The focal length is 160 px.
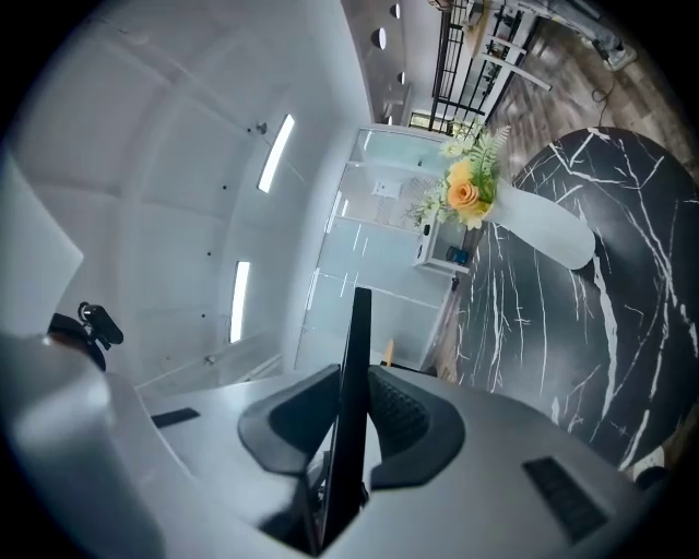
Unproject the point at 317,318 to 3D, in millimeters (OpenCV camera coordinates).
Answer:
(-677, 675, 3108)

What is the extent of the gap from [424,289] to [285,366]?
3318mm

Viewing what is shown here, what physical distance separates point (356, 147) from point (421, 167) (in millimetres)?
1338

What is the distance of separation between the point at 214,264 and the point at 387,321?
3103 millimetres

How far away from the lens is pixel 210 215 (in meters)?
1.94

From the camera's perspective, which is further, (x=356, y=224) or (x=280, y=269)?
(x=280, y=269)

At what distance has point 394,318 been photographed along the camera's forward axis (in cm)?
279.7

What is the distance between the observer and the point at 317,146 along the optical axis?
2.87 m

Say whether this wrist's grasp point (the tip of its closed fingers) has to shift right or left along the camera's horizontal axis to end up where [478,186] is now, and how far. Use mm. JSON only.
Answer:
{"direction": "right", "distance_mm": 161}

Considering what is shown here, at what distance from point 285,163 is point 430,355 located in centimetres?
439.8

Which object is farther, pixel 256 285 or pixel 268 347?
pixel 268 347

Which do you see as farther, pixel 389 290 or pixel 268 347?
pixel 268 347

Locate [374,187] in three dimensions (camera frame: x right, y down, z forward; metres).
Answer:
(0.394, -1.742, 2.708)

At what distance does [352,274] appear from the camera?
2.91 meters

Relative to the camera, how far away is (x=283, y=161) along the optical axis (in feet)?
8.38

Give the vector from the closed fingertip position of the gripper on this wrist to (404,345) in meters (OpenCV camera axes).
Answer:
(0.951, 1.067, 2.682)

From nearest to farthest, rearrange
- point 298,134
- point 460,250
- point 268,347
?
point 460,250
point 298,134
point 268,347

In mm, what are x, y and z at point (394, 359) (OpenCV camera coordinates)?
(788, 1414, 2838)

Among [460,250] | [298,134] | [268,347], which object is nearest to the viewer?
[460,250]

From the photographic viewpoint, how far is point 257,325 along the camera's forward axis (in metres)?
3.29

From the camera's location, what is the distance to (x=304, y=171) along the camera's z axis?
2950 millimetres

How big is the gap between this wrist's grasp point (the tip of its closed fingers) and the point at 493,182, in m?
0.27

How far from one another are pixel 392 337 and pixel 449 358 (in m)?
1.13

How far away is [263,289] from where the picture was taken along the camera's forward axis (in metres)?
3.27

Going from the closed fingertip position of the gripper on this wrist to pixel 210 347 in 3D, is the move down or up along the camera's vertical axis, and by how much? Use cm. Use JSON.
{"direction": "down", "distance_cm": 115.2}

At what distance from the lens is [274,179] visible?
2684 mm

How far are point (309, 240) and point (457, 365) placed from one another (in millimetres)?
3003
